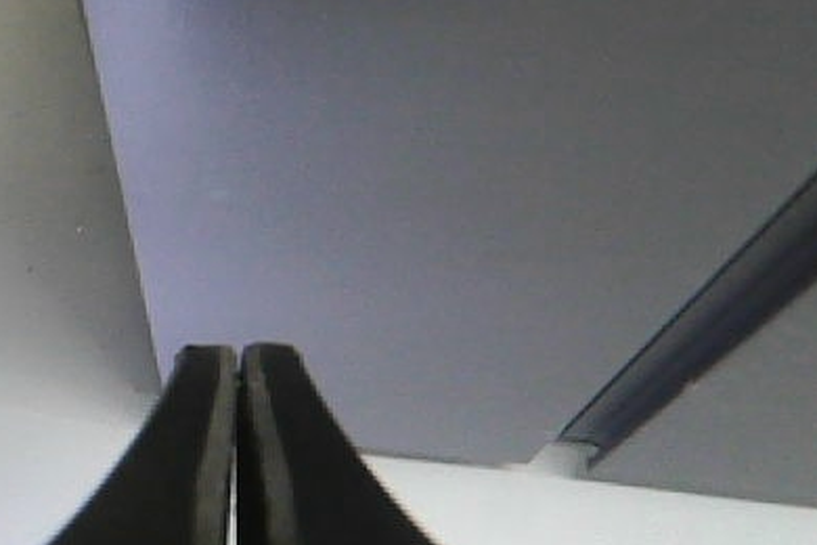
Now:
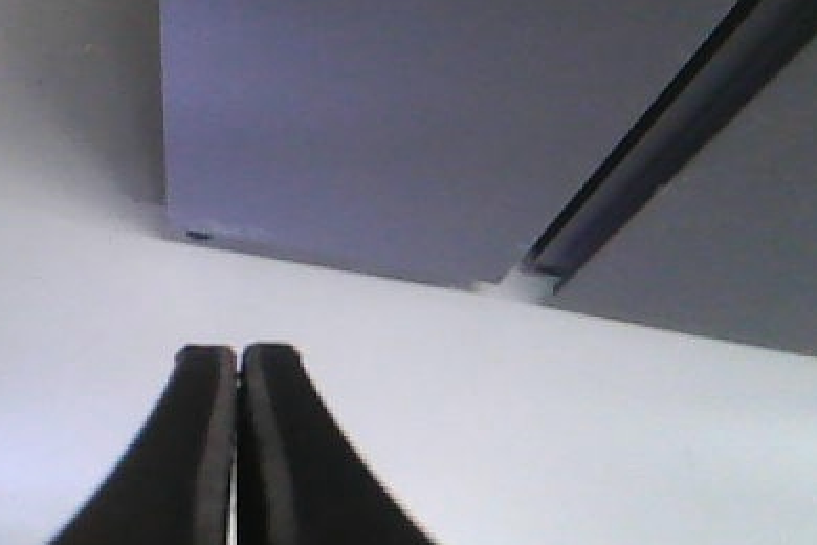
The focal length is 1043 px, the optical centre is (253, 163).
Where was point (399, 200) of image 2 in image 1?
[412, 394]
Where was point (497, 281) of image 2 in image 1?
[528, 461]
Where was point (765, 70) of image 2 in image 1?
[790, 272]
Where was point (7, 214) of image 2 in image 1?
[3, 419]
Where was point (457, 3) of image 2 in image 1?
[451, 228]
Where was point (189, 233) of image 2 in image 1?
hidden
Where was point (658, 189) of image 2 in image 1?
[689, 378]
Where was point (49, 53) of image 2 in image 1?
[39, 238]
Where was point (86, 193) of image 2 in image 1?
[86, 388]
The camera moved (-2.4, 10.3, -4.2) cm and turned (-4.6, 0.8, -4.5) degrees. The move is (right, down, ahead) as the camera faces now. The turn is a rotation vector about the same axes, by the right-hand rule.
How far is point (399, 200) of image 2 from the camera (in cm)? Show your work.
In image 1: (412, 394)
Lens distortion: small
With the camera's turn undone = (412, 394) rotated by (4.6, -0.8, 4.5) degrees = (380, 318)
Parallax in y = 318 - 200 = 118 px
Pixels from centre = 318 - 163 = 155 px
Depth = (focal length * move down - pixels from centre * move ahead) / parallax = (1043 * 10.3 - 155 * (-4.2)) / 118 = (10742.9 - (-651)) / 118 = 11393.9 / 118 = 96.6 cm
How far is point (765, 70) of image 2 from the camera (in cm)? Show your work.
In image 1: (790, 272)
Lens distortion: too large to triangulate
Depth: about 71.1 cm
